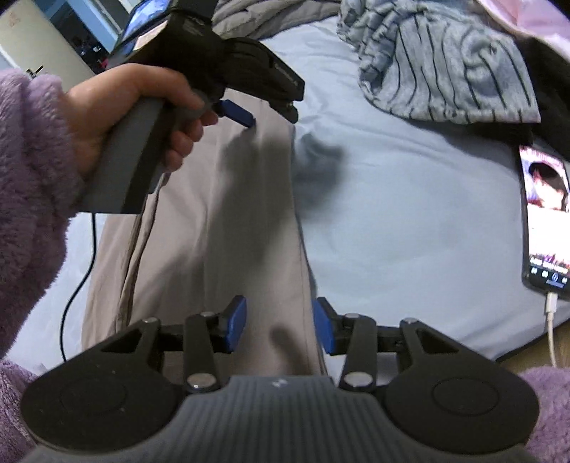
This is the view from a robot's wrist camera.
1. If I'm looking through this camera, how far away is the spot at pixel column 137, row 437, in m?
The camera is 0.035 m from the spot at pixel column 137, row 437.
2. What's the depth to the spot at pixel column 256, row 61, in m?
Somewhere near 0.161 m.
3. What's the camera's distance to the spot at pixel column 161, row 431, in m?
Around 0.038 m.
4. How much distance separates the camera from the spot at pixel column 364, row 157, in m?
0.254 m, roughly.
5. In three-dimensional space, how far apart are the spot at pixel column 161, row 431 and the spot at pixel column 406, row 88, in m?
About 0.354 m, straight-line.
